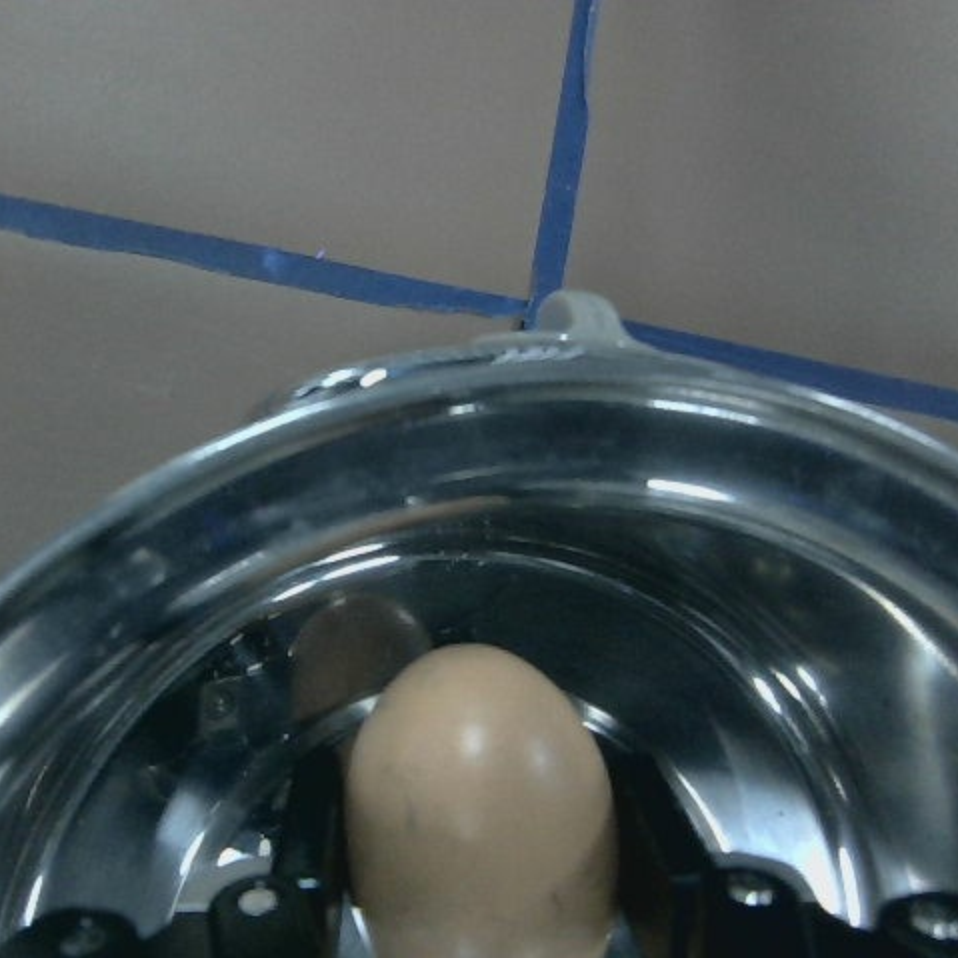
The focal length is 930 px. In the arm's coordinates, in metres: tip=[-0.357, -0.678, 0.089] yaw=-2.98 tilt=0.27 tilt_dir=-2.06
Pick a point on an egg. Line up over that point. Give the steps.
Egg: at (479, 813)
Spot straight below the gripper: (473, 813)
Error right in the picture ≈ -0.006 m
Error up in the picture ≈ 0.007 m
Picture right, in the arm's axes = (cos(yaw), sin(yaw)) = (cos(-2.98), sin(-2.98)) = (-0.987, -0.161)
Picture up, in the arm's axes = (-sin(yaw), cos(yaw)) = (0.161, -0.987)
Move = error right × picture right + error up × picture up = -0.006 × (-0.987, -0.161) + 0.007 × (0.161, -0.987) = (0.007, -0.006) m
Target = tip + move = (-0.357, -0.678) + (0.007, -0.006) = (-0.350, -0.684) m
Distance to move = √(0.007² + (-0.006)²) = 0.009 m
Lined up to begin with (within 0.02 m)? 0.009 < 0.02, so yes
